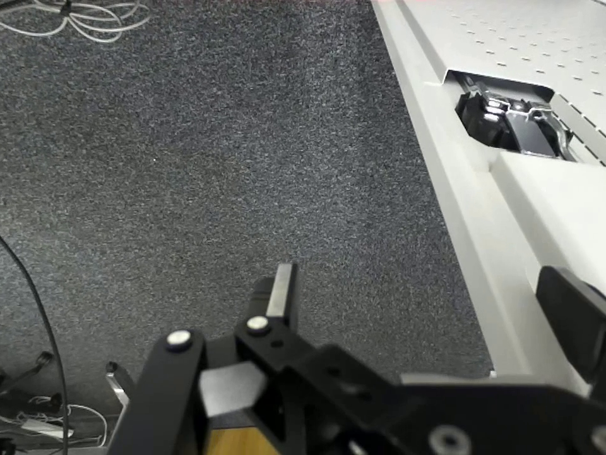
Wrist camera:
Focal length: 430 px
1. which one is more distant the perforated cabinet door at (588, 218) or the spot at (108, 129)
the spot at (108, 129)
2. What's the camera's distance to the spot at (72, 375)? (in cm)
241.7 cm
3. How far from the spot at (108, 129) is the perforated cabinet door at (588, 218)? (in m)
1.518 m
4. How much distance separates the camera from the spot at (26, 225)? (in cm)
175.3 cm
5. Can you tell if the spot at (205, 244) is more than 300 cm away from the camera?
no
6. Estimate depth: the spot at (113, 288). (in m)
1.964 m
